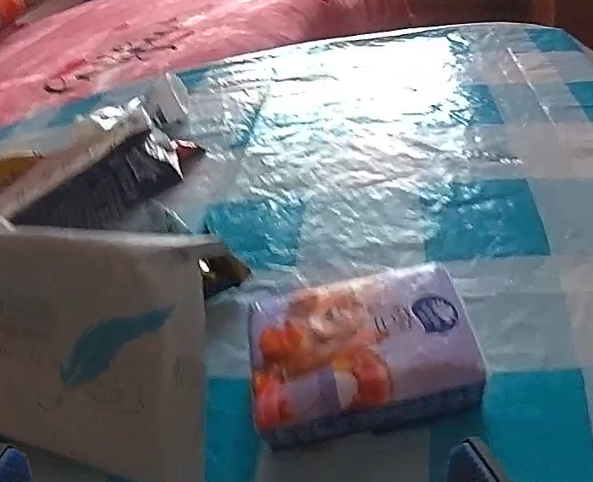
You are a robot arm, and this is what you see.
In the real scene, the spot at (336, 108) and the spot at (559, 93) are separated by 15.1 cm, point to point.
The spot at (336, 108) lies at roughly 33.4 cm from the camera.
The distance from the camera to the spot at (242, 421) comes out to 17.4 cm.
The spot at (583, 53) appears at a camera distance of 34.0 cm.
